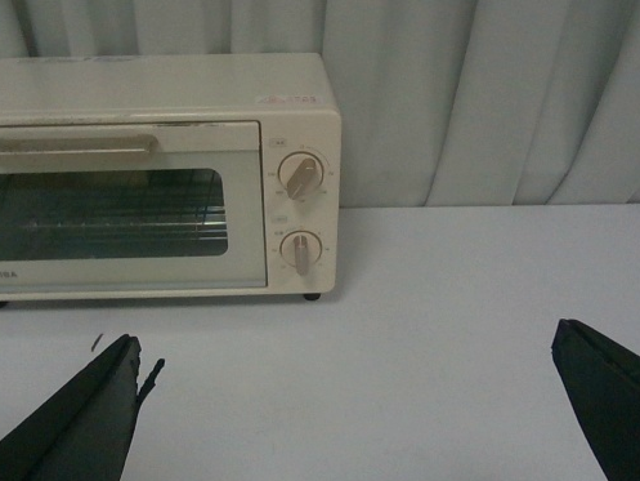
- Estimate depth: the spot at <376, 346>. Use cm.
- The spot at <376, 346> sits 46.2 cm from the camera.
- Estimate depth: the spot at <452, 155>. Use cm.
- The spot at <452, 155> sits 58.4 cm from the camera.
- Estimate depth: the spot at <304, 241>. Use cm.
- The spot at <304, 241> sits 43.1 cm from the camera.
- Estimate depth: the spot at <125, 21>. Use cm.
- The spot at <125, 21> sits 48.0 cm from the camera.
